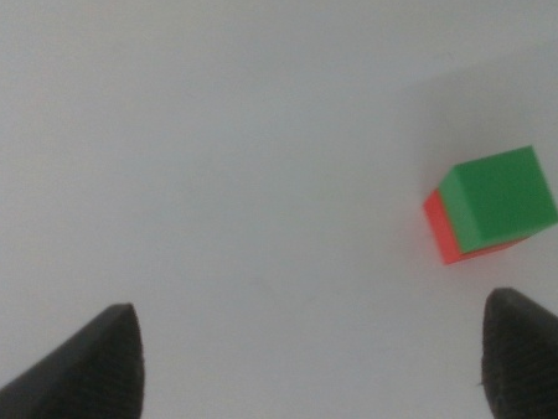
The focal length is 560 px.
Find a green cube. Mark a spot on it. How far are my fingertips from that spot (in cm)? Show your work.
Where the fingertips would meet: pixel (324, 333), depth ~ 11.9 cm
Green cube: pixel (504, 196), depth ~ 31.3 cm
Ahead = object depth - fingertip depth = 31.3 - 11.9 = 19.4 cm
Right of the fingertips ~ 10.6 cm
Down from the fingertips ~ -3.0 cm
Total distance = sqrt(ahead**2 + right**2 + down**2) = sqrt(19.4**2 + 10.6**2 + (-3.0)**2) = 22.3 cm
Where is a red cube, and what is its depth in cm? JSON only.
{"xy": [438, 226], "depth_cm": 39.6}
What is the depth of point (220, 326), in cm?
40.7
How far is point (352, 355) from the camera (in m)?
0.398
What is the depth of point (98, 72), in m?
0.460
